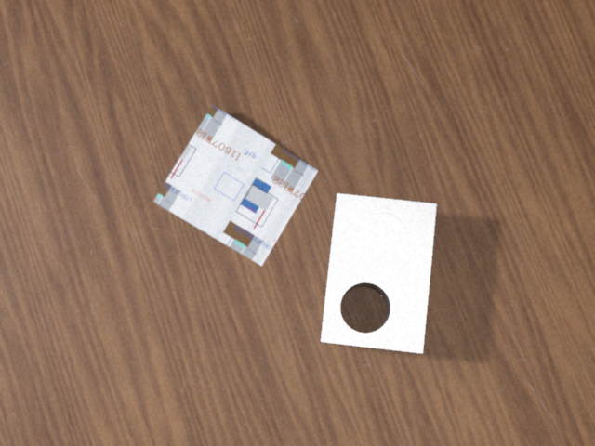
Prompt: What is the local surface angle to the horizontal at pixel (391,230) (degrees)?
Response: About 0 degrees.

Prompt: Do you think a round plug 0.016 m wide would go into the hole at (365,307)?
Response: Yes.

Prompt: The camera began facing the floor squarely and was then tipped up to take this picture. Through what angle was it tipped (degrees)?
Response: About 8 degrees.

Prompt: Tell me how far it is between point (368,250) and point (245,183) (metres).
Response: About 0.093 m.

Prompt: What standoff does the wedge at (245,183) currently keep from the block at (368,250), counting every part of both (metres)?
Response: About 0.021 m.

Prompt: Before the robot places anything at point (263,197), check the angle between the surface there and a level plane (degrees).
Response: About 15 degrees.

